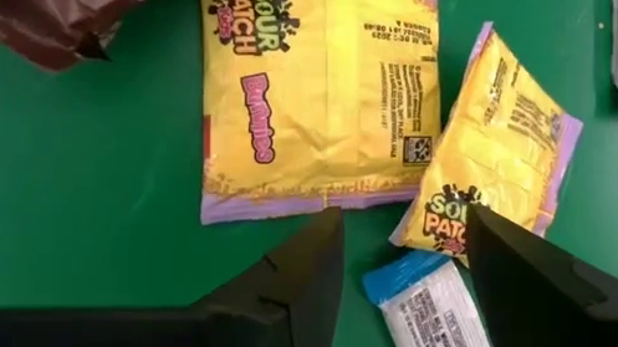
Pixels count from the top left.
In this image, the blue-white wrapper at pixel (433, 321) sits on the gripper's right.
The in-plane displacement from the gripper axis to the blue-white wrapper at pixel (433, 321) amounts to 1.1 centimetres right and 4.2 centimetres down.
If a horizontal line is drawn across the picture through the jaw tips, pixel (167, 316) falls below it.
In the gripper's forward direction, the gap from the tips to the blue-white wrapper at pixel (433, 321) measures 1.0 centimetres.
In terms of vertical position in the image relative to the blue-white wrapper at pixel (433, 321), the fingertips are further up.
